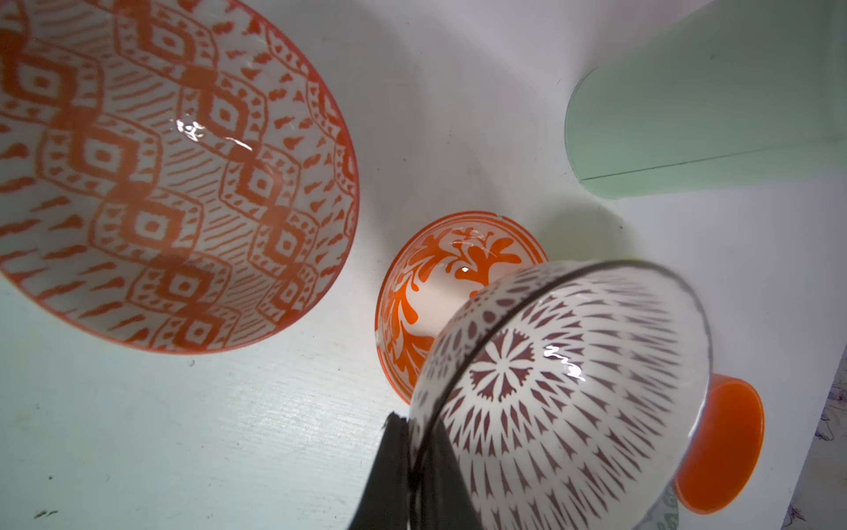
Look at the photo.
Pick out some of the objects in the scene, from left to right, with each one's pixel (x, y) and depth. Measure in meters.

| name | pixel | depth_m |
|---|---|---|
| orange floral bowl | [178, 176] | 0.136 |
| orange floral bowl | [457, 255] | 0.203 |
| orange cup | [723, 453] | 0.277 |

